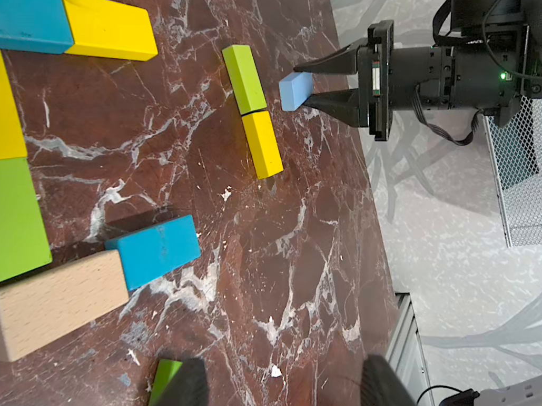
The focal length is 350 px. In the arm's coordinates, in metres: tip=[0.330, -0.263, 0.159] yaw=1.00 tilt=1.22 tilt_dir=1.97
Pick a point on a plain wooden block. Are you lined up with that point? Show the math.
Plain wooden block: at (50, 303)
Spot straight below the gripper: (24, 360)
Error right in the picture ≈ -0.002 m
Error up in the picture ≈ 0.024 m
Picture right, in the arm's axes = (cos(yaw), sin(yaw)) = (cos(1.00), sin(1.00)) = (0.540, 0.841)
Picture up, in the arm's axes = (-sin(yaw), cos(yaw)) = (-0.841, 0.540)
Move = error right · picture right + error up · picture up = -0.002 · (0.540, 0.841) + 0.024 · (-0.841, 0.540) = (-0.021, 0.011) m
Goal = tip + move = (0.330, -0.263) + (-0.021, 0.011) = (0.309, -0.252) m
Length of the move = √((-0.021)² + 0.011²) = 0.024 m
Lined up (within 0.02 m)? 0.024 ≥ 0.02, so no
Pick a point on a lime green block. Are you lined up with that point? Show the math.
Lime green block: at (166, 365)
Spot straight below the gripper: (24, 360)
Error right in the picture ≈ 0.079 m
Error up in the picture ≈ -0.005 m
Picture right, in the arm's axes = (cos(yaw), sin(yaw)) = (cos(1.00), sin(1.00)) = (0.540, 0.841)
Picture up, in the arm's axes = (-sin(yaw), cos(yaw)) = (-0.841, 0.540)
Move = error right · picture right + error up · picture up = 0.079 · (0.540, 0.841) + (-0.005) · (-0.841, 0.540) = (0.047, 0.064) m
Goal = tip + move = (0.330, -0.263) + (0.047, 0.064) = (0.377, -0.199) m
Length of the move = √(0.047² + 0.064²) = 0.079 m
Lined up (within 0.02 m)? 0.079 ≥ 0.02, so no
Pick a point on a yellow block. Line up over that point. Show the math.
Yellow block: at (113, 32)
Spot straight below the gripper: (24, 360)
Error right in the picture ≈ -0.005 m (measured in the arm's xy plane; from this camera angle, the point appears right of the landing spot)
Error up in the picture ≈ 0.175 m
Picture right, in the arm's axes = (cos(yaw), sin(yaw)) = (cos(1.00), sin(1.00)) = (0.540, 0.841)
Picture up, in the arm's axes = (-sin(yaw), cos(yaw)) = (-0.841, 0.540)
Move = error right · picture right + error up · picture up = -0.005 · (0.540, 0.841) + 0.175 · (-0.841, 0.540) = (-0.150, 0.090) m
Goal = tip + move = (0.330, -0.263) + (-0.150, 0.090) = (0.180, -0.173) m
Length of the move = √((-0.150)² + 0.090²) = 0.175 m
Lined up before moving (within 0.02 m)? 0.175 ≥ 0.02, so no
